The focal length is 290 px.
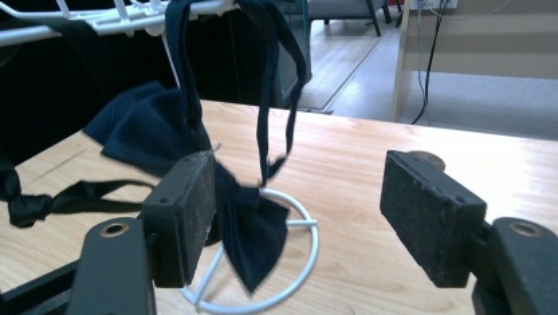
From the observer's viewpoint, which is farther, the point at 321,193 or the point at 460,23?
the point at 460,23

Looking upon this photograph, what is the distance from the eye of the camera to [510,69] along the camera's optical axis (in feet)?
3.768

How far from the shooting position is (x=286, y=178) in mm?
341

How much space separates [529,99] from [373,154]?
178.4 cm

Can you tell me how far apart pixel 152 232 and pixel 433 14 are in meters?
1.384

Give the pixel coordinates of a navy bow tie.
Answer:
(250,220)

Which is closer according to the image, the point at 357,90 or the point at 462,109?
the point at 462,109

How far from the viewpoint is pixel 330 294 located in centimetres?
22.6

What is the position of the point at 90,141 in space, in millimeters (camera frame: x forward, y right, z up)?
(476, -312, 27)

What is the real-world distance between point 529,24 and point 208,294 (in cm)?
137.7

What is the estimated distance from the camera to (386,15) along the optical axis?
3176mm

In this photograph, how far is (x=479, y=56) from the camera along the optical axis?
1.168 m

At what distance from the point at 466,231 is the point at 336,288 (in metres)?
0.182

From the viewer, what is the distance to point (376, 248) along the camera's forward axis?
0.253 meters

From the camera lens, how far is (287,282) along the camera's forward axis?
23.7 centimetres

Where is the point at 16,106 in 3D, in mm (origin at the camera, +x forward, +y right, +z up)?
(869, -796, 155)

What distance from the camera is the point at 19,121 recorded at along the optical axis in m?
0.880

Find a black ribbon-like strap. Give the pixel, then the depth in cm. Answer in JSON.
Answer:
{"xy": [65, 197], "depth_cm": 13.6}
